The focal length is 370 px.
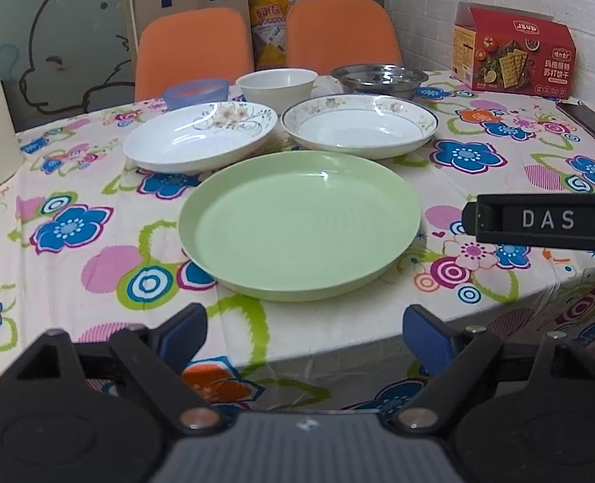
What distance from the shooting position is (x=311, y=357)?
20.0cm

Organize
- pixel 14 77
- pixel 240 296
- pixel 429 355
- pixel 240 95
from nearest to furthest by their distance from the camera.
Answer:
pixel 429 355
pixel 240 296
pixel 240 95
pixel 14 77

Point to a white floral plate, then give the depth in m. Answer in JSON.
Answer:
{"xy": [198, 136], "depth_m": 0.438}

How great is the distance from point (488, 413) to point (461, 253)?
0.686 feet

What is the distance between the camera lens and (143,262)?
261 mm

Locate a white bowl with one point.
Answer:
[276, 85]

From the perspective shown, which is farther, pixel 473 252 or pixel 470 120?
pixel 470 120

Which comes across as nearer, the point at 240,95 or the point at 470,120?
the point at 470,120

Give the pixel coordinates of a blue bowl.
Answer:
(195, 93)

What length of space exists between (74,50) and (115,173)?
1392mm

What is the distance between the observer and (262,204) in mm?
309

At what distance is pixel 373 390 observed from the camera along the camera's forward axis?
0.771ft

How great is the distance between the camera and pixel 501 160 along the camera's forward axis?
13.96 inches

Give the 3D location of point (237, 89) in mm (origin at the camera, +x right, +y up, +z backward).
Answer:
(-107, 268, -616)

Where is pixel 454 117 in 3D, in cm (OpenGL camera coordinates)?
(21.6, 16.9, -46.2)

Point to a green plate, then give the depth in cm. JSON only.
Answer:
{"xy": [299, 222], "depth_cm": 28.9}

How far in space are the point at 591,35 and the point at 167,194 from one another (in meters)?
0.77

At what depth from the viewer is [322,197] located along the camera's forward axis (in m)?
0.32

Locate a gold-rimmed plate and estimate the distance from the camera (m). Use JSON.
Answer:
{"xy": [359, 126], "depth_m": 0.438}

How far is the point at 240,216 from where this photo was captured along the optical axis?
0.972 feet

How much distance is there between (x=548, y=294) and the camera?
21.6cm

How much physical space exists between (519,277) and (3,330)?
1.211 ft

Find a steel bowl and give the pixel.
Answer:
[379, 78]
